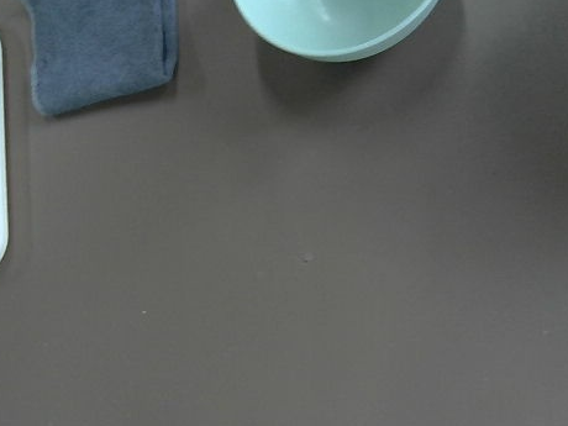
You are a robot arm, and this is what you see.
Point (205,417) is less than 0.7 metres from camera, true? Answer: Yes.
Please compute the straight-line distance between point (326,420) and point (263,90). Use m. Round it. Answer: 0.22
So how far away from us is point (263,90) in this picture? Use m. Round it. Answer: 0.39
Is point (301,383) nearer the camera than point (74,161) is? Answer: Yes.
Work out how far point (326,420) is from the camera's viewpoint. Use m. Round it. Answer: 0.35
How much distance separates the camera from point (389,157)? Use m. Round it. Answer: 0.36
